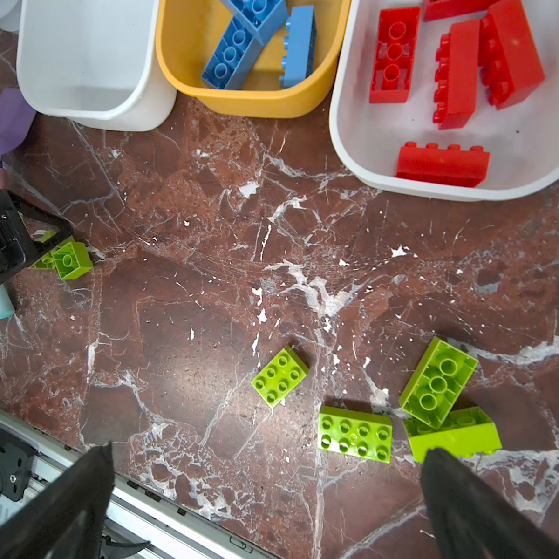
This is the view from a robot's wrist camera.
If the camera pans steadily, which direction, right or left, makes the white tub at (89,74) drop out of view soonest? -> Right
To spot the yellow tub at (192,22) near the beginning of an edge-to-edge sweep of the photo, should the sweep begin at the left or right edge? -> Left
